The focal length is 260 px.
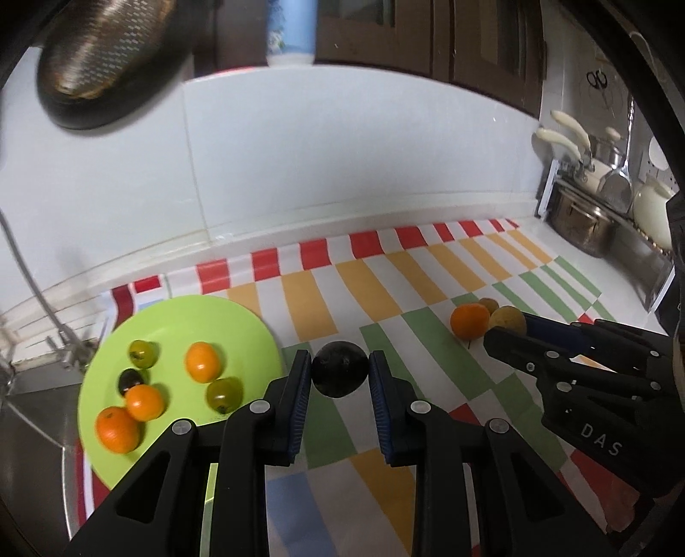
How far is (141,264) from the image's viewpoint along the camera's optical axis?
27.1cm

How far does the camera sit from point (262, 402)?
79 mm

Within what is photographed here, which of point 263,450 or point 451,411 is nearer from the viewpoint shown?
point 263,450

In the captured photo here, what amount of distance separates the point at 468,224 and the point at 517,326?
1.121 feet

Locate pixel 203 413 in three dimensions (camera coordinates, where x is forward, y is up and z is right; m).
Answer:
(0.178, -0.099, -0.111)

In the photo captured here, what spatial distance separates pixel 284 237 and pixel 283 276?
52 millimetres

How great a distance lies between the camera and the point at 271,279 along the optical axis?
1.039ft

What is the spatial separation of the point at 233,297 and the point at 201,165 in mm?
160

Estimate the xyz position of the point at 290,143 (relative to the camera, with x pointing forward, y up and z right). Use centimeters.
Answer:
(27.0, 17.3, -5.7)

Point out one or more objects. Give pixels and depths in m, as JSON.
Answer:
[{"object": "dark round fruit", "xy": [339, 374], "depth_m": 0.111}, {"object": "green plate", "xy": [240, 317], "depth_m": 0.241}]

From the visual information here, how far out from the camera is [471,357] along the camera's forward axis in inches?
8.92

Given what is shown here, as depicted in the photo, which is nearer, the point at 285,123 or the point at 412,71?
the point at 285,123

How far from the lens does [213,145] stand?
235mm

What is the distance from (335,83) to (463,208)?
0.30 metres

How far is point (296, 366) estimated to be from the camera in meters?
0.10

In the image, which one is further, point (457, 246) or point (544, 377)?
point (457, 246)

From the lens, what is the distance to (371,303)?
28.4 centimetres

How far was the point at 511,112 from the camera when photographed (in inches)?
13.03
